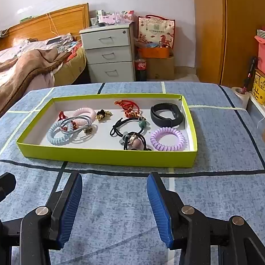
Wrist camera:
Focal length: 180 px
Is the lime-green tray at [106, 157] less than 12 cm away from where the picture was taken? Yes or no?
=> no
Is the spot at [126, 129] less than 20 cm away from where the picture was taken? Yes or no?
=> no
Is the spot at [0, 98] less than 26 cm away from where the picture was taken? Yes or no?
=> no
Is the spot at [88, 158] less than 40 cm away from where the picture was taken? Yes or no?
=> yes
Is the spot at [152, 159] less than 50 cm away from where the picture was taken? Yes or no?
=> yes
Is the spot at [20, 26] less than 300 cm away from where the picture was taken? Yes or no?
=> yes
